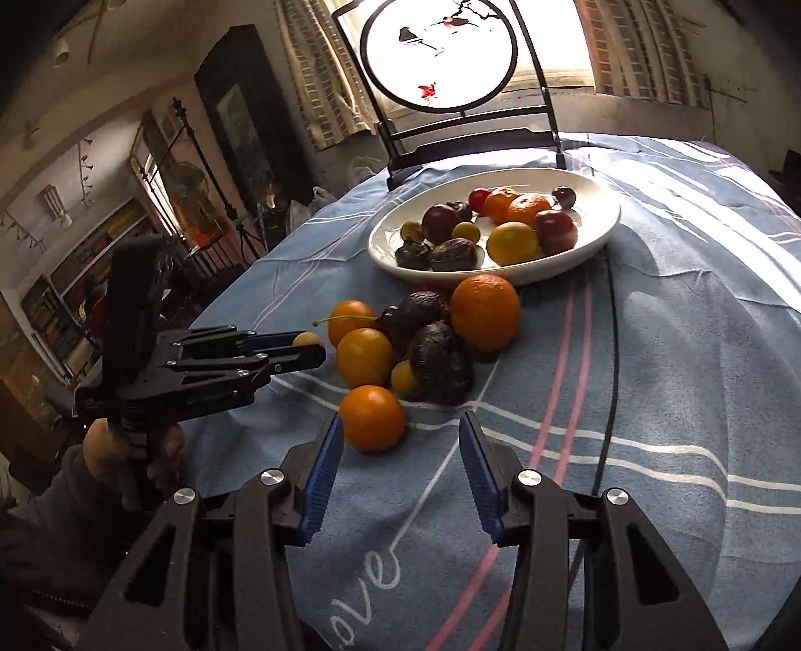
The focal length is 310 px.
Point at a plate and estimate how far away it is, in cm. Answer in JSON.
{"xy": [596, 211], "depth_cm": 23.2}
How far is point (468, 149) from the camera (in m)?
0.519
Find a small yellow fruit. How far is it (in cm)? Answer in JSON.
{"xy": [307, 337], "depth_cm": 22.9}
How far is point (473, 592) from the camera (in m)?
0.085
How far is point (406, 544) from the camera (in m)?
0.110
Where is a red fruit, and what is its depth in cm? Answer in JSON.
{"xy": [557, 231], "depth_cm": 20.4}
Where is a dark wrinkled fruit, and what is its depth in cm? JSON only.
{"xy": [440, 362], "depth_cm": 15.6}
